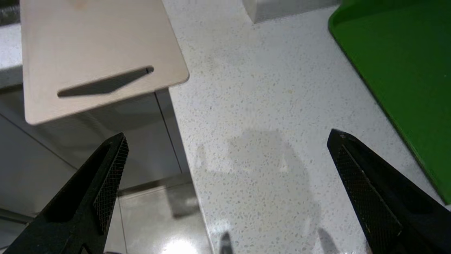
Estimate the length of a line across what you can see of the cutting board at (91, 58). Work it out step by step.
Real size ≈ 25.8 cm
Opposite edges: (23, 62), (182, 55)
Apparent size = √((182 − 23)² + (62 − 55)²) = 159 px
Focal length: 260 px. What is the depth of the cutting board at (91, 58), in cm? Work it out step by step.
Distance from the camera = focal length × real size ÷ apparent size = 260 × 25.8 ÷ 159 = 42.2 cm
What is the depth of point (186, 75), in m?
0.404
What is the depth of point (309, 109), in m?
0.377
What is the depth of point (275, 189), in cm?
32.9
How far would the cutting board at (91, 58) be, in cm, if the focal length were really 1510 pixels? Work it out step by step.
Distance from the camera = focal length × real size ÷ apparent size = 1510 × 25.8 ÷ 159 = 245.0 cm
